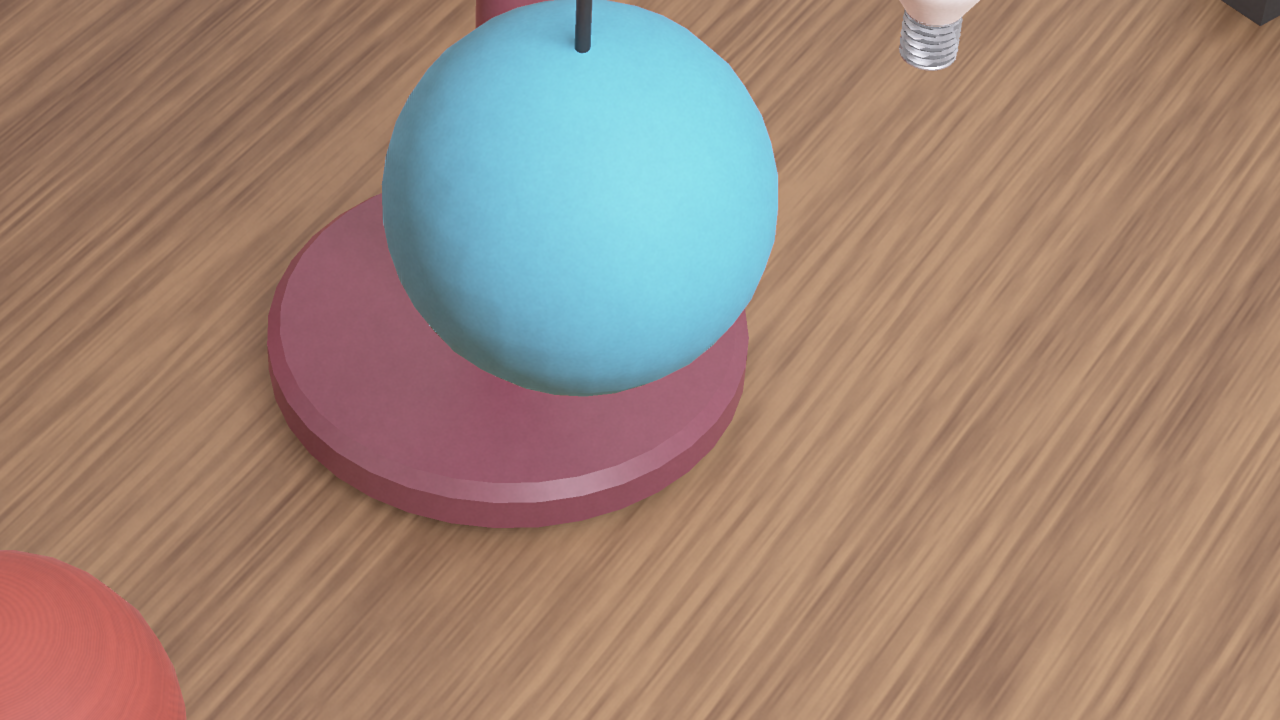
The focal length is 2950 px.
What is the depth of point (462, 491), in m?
0.634
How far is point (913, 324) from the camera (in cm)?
69.5
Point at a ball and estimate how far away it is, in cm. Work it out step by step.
Pixel: (580, 198)
Edges: (382, 198), (777, 198)
Size in pixels = 777 − 382 = 395 px
True size ≈ 6.5 cm
Distance from the camera = focal length × true size / size in pixels = 2950 × 6.5 / 395 = 48.5 cm
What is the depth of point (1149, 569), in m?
0.643
